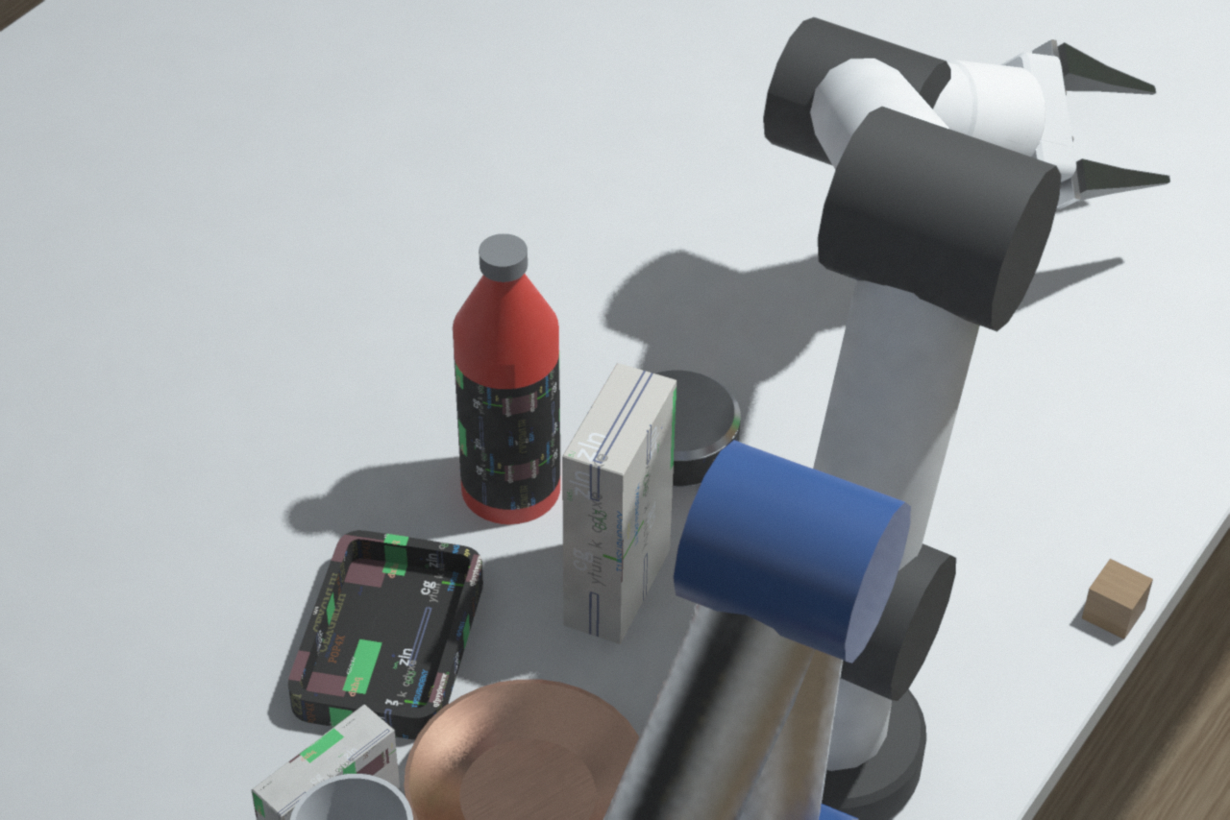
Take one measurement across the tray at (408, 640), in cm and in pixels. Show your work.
Actual size ≈ 10.2 cm
Edges: (312, 612), (461, 656)
Size in the image = √((461 − 312)² + (656 − 612)²) = 155 px
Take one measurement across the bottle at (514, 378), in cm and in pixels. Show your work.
Actual size ≈ 6.7 cm
Edges: (454, 380), (559, 378)
Size in the image = √((559 − 454)² + (380 − 378)²) = 105 px
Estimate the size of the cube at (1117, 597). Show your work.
Actual size ≈ 4.3 cm
Edges: (1102, 628), (1132, 568)
Size in the image = √((1132 − 1102)² + (628 − 568)²) = 67 px
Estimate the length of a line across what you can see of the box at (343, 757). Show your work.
Actual size ≈ 7.9 cm
Edges: (265, 779), (395, 743)
Size in the image = √((395 − 265)² + (779 − 743)²) = 135 px
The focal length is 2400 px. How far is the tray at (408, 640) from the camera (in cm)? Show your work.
Depth = focal length × actual size / size in the image = 2400 × 10.2 / 155 = 157.9 cm
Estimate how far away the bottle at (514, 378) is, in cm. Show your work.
Depth = focal length × actual size / size in the image = 2400 × 6.7 / 105 = 153.1 cm
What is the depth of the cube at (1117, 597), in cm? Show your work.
Depth = focal length × actual size / size in the image = 2400 × 4.3 / 67 = 154.0 cm
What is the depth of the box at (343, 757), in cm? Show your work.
Depth = focal length × actual size / size in the image = 2400 × 7.9 / 135 = 140.4 cm
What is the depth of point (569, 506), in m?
1.455
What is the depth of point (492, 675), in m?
1.513
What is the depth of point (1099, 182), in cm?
167.3
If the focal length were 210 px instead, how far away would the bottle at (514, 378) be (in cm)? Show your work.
Depth = focal length × actual size / size in the image = 210 × 6.7 / 105 = 13.4 cm
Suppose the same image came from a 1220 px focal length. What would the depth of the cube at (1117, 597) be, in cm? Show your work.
Depth = focal length × actual size / size in the image = 1220 × 4.3 / 67 = 78.3 cm
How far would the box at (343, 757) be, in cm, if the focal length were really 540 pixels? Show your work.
Depth = focal length × actual size / size in the image = 540 × 7.9 / 135 = 31.6 cm
